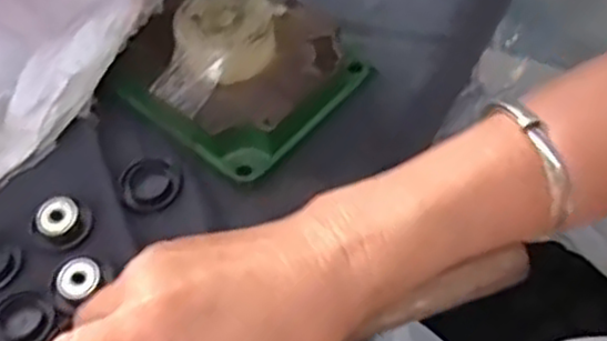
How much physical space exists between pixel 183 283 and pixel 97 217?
0.176 metres

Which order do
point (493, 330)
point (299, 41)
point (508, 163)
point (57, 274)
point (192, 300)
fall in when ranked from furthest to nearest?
point (493, 330), point (299, 41), point (57, 274), point (508, 163), point (192, 300)

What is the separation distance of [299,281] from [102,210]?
0.633ft

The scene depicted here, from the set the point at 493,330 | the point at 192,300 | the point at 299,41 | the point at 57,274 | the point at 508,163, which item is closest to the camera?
the point at 192,300

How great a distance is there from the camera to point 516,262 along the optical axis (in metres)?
0.361

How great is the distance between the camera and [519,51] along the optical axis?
96.0 centimetres

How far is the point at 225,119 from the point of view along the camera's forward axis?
0.445 m

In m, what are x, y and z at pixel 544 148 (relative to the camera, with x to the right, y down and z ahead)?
(0.097, -0.009, 0.322)

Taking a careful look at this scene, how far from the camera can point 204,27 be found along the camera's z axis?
45.5 centimetres

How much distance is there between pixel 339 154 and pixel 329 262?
0.185m

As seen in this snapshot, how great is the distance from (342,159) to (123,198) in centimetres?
12.9

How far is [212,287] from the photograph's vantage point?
0.285 m

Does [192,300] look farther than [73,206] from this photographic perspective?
No

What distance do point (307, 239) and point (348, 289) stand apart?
0.026 m

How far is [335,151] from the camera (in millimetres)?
475

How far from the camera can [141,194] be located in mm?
452

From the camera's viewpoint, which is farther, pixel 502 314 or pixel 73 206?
pixel 502 314

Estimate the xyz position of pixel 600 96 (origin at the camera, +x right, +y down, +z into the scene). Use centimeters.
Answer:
(12.1, -3.0, 32.5)

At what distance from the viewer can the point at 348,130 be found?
1.586 ft

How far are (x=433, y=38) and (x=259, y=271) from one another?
0.284 metres

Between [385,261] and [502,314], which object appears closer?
[385,261]

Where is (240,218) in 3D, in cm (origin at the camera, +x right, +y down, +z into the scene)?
(-3.6, 2.7, 45.0)

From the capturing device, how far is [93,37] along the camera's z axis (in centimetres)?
46.3
